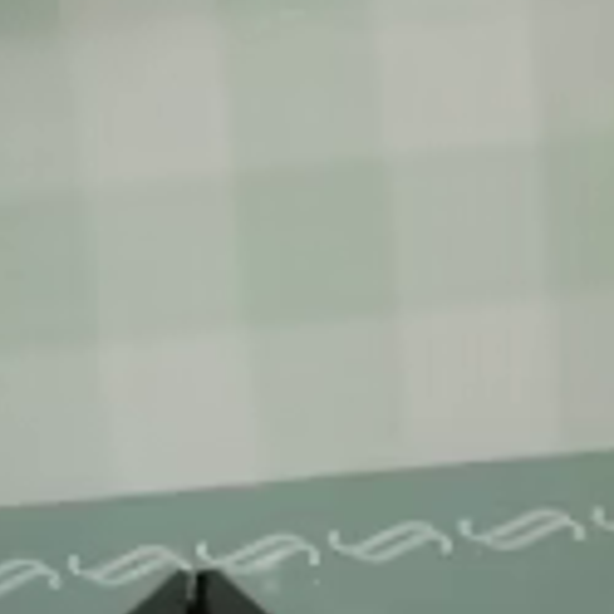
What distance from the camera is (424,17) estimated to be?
0.314 m

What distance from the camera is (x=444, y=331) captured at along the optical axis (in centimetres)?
31.7

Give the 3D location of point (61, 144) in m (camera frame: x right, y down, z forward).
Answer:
(-0.067, -0.045, 0.307)

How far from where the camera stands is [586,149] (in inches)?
12.54

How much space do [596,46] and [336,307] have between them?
9.8cm

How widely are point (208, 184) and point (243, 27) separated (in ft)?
0.141

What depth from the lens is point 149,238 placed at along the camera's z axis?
310mm

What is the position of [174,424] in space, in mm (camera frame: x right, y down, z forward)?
(-37, 33, 311)

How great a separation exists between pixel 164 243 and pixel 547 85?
112mm

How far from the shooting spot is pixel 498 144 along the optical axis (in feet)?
1.039

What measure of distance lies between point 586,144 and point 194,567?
0.158 m

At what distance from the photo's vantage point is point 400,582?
0.315 metres

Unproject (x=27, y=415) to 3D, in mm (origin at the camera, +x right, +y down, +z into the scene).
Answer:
(-78, 30, 308)

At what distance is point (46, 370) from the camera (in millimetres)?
308

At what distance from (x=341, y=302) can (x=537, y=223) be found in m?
0.057

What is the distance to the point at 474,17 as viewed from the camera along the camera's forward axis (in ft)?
1.034

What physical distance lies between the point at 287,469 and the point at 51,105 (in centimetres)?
12.0

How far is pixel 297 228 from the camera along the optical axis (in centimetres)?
31.4
